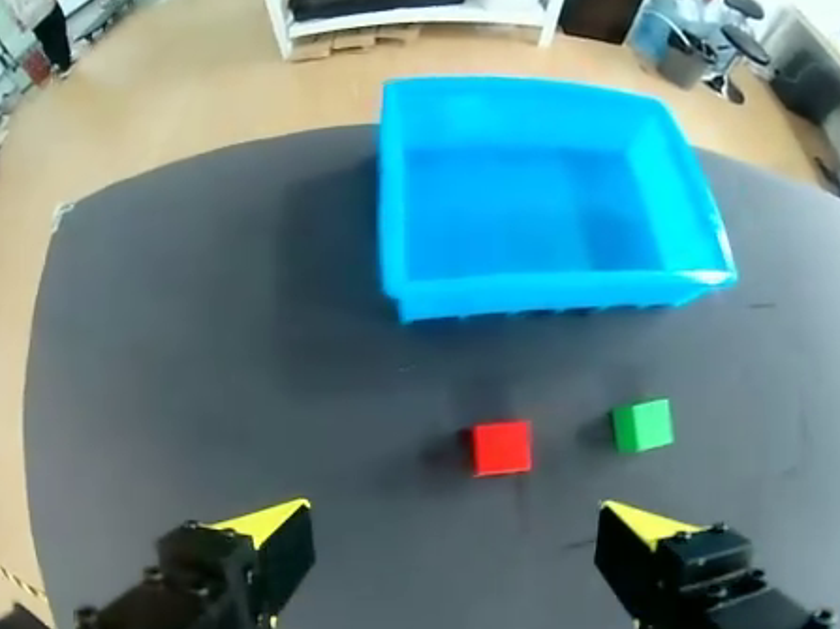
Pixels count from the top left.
Measured across, the red cube located at (500, 444) comes to 3.4 cm.
Comparing the blue plastic box with the green cube located at (643, 425), the object at greater depth is the blue plastic box.
